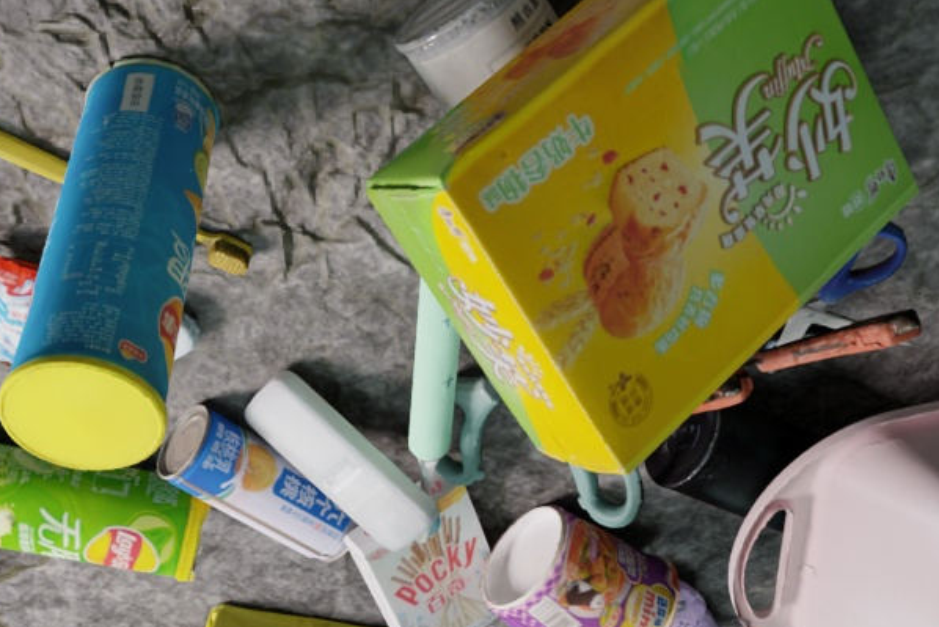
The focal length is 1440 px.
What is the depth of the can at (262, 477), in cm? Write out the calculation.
Edges: (170, 429), (348, 531)
Actual size across the view ≈ 13.5 cm
Size in pixels = √((348 - 170)² + (531 - 429)²) = 205 px
Distance from the camera = focal length · actual size / size in pixels = 1440 · 13.5 / 205 = 94.8 cm
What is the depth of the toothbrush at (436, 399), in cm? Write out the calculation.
Edges: (440, 304), (426, 488)
Actual size across the view ≈ 11.2 cm
Size in pixels = √((440 - 426)² + (488 - 304)²) = 185 px
Distance from the camera = focal length · actual size / size in pixels = 1440 · 11.2 / 185 = 87.2 cm
